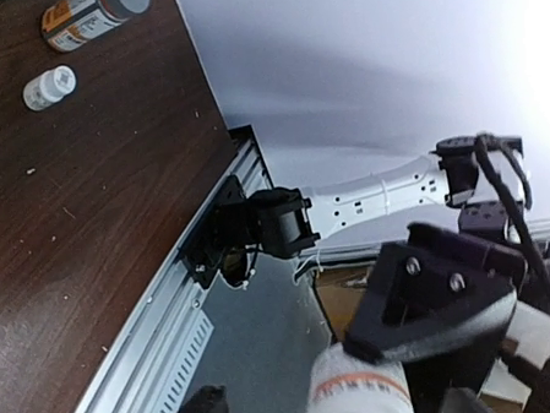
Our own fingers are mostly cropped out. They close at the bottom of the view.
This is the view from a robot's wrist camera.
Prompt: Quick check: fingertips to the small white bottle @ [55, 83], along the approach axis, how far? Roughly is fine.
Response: 23 cm

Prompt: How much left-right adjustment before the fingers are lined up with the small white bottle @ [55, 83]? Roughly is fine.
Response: 24 cm to the left

